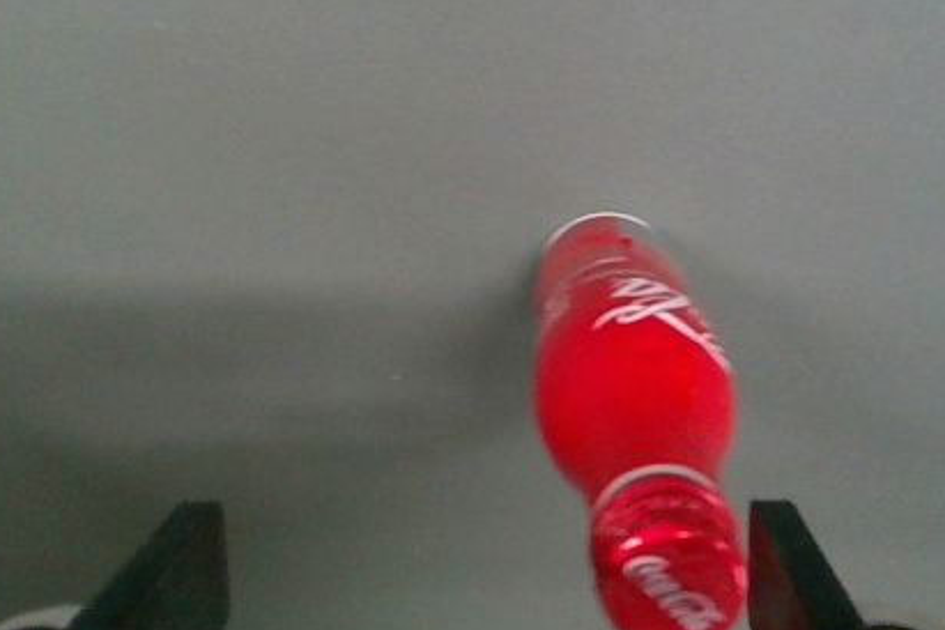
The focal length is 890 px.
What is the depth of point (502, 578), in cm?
35.8
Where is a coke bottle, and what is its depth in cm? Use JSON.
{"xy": [638, 398], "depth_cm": 19.5}
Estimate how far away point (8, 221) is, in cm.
32.2
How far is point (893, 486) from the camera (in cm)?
35.4
